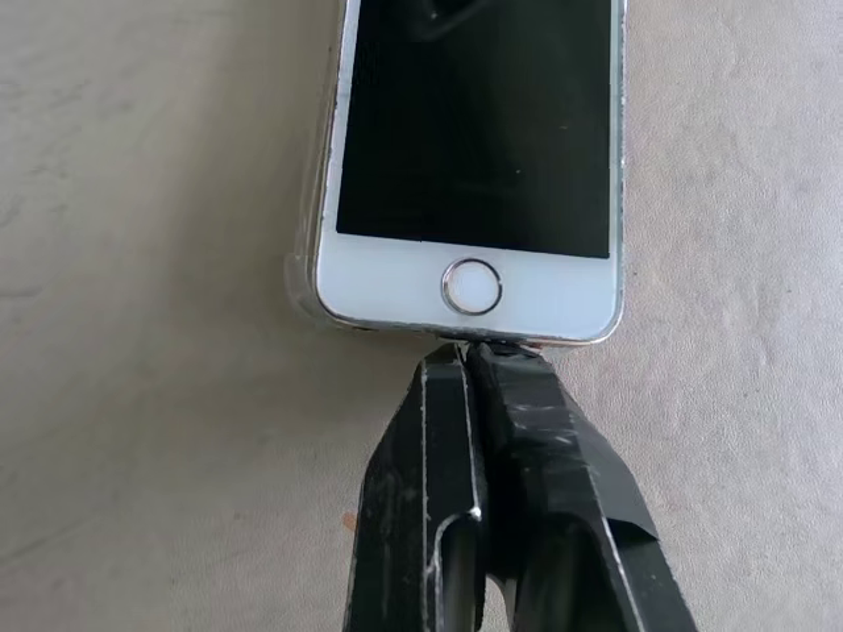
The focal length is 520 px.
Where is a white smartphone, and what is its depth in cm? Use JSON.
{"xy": [472, 196], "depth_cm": 9.2}
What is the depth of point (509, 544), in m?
0.063
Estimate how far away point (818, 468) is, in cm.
10.9
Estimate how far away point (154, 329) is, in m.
0.094
